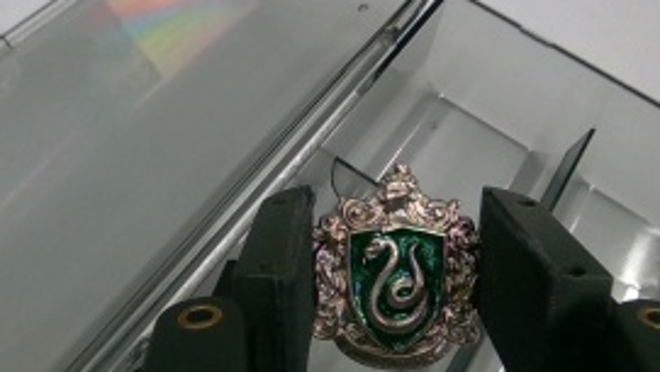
(1) Where in the image can you see a metal crest badge? Write "unknown" for anything that's not in the picture.
Solution: (395, 271)
